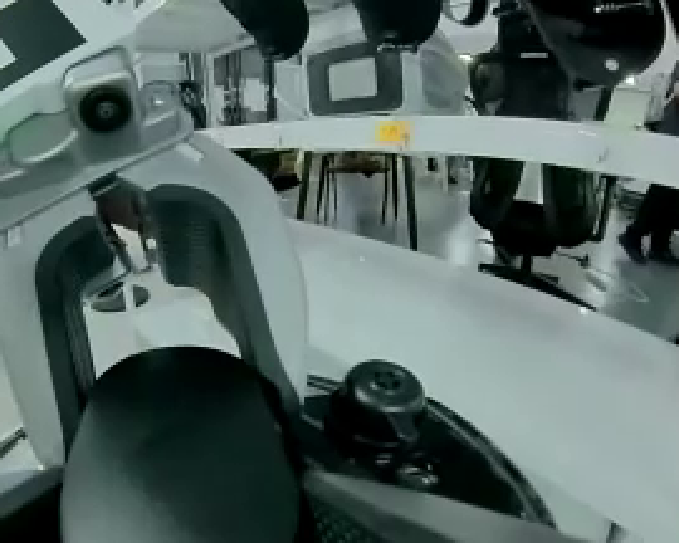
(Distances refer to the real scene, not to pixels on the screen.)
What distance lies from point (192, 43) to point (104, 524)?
5.819 feet

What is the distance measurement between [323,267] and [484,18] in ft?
2.859

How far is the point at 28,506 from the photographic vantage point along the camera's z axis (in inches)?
2.01

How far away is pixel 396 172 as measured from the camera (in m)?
3.213

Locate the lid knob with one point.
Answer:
(386, 395)

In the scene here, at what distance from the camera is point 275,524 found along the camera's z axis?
0.235 feet

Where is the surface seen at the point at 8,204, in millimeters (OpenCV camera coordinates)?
(-115, -27, 101)

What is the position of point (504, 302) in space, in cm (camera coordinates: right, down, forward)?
(42.1, 7.5, 101.3)

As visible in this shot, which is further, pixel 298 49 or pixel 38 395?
pixel 298 49

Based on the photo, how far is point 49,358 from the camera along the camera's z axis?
92mm

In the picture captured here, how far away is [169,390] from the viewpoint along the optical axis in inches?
3.58

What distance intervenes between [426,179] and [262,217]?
5.136 m

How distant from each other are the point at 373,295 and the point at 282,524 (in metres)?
0.925

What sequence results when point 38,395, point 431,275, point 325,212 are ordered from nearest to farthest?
point 38,395 < point 431,275 < point 325,212

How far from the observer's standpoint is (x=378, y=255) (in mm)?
1270

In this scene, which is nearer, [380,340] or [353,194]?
[380,340]

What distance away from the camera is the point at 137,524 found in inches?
2.43

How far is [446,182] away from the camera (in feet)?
16.539
